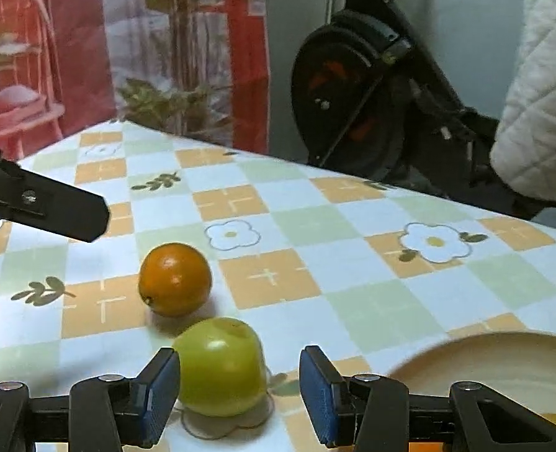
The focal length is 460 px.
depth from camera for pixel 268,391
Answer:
22.2cm.
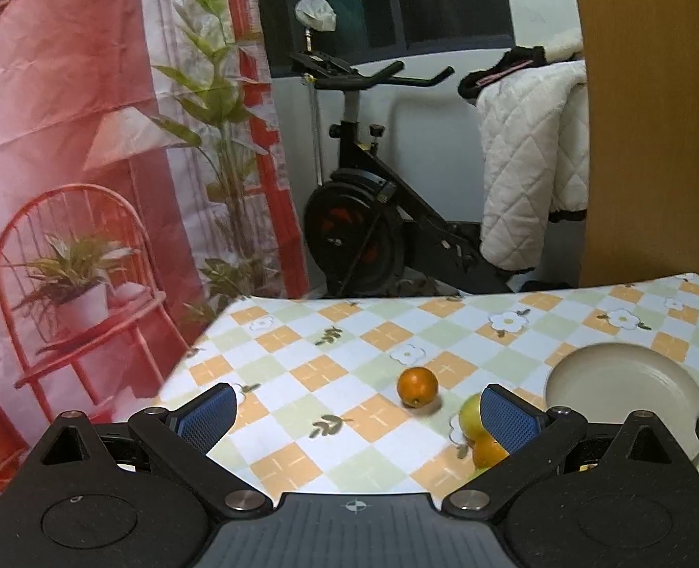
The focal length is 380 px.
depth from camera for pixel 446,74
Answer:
114.1cm.
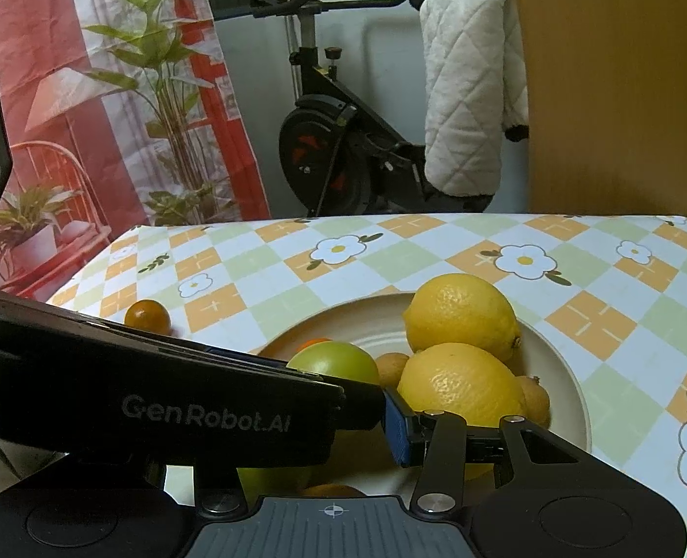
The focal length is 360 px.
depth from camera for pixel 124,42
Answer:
69.3cm.
